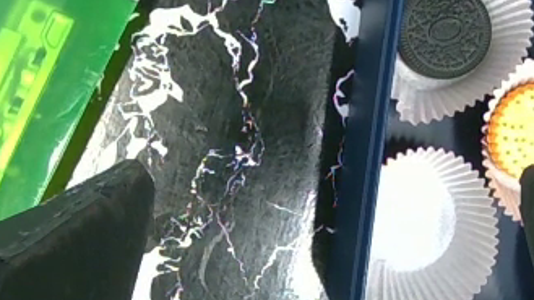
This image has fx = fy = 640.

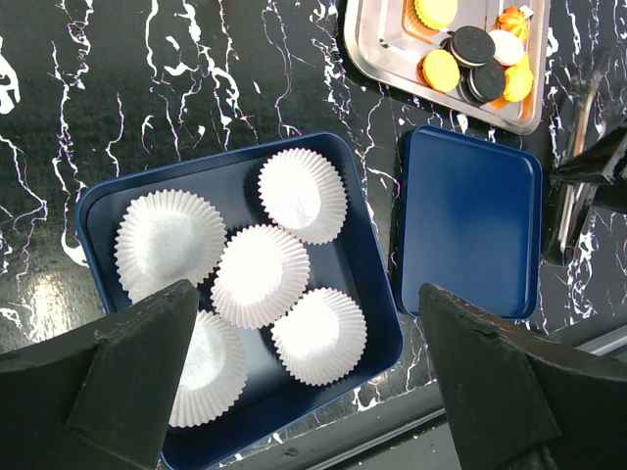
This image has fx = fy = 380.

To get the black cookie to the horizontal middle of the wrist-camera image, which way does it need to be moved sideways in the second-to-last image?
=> left
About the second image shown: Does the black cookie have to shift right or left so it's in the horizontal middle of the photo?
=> left
